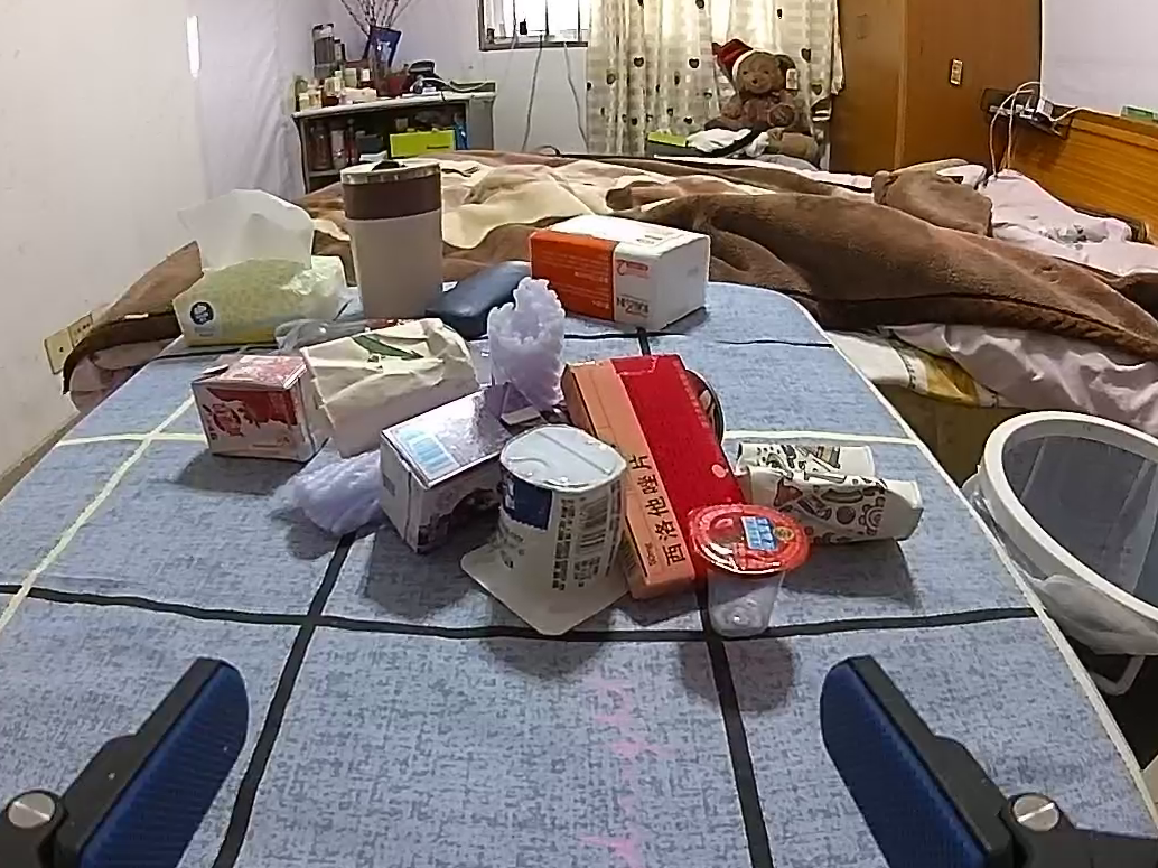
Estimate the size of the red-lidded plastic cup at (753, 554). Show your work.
Physical size ≈ 4.4 cm
Endpoints: (740, 504), (770, 618)
Size in the image = √((770 - 740)² + (618 - 504)²) = 118 px
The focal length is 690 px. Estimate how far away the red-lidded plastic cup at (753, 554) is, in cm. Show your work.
Distance = focal length · physical size / size in the image = 690 · 4.4 / 118 = 25.7 cm
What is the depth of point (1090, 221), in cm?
116.2
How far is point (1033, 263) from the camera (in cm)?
75.0
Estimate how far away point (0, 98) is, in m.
0.959
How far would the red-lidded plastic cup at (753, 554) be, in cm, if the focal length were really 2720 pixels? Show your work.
Distance = focal length · physical size / size in the image = 2720 · 4.4 / 118 = 101.4 cm
